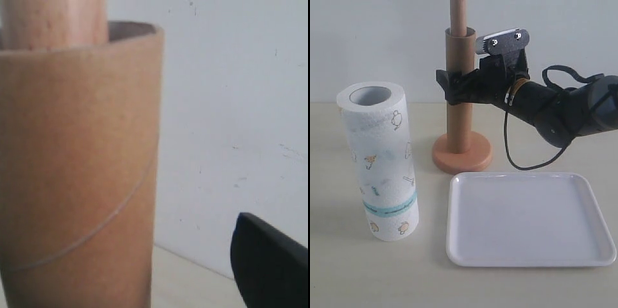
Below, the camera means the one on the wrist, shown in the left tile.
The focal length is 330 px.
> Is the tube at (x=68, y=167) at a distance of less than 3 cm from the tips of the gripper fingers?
no
